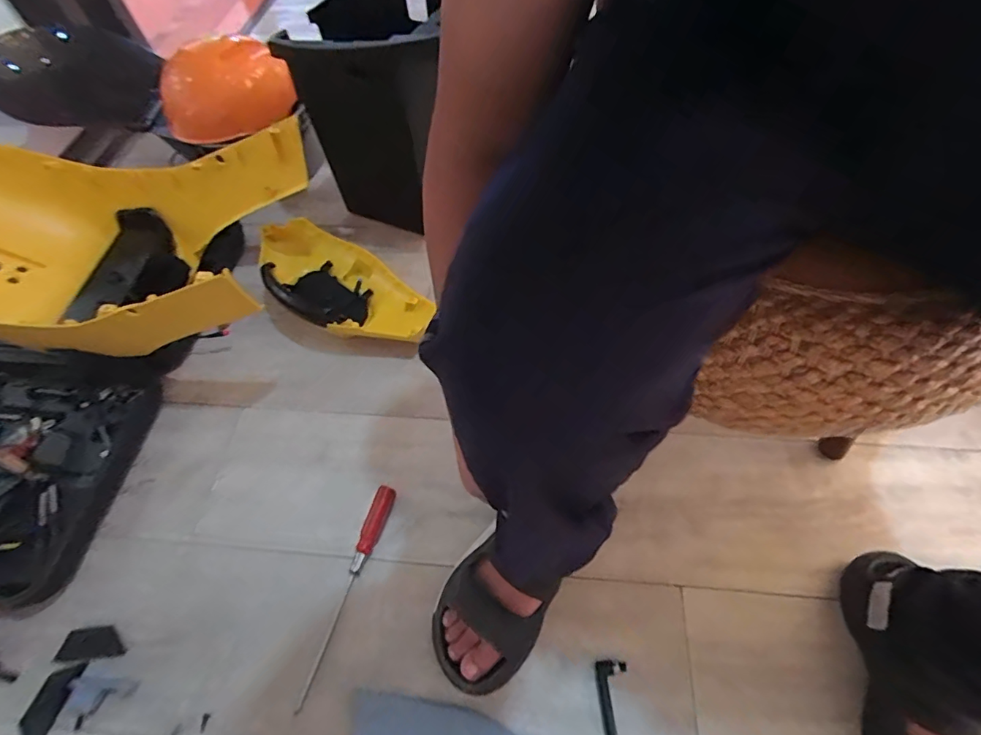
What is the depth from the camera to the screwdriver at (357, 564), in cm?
58.1
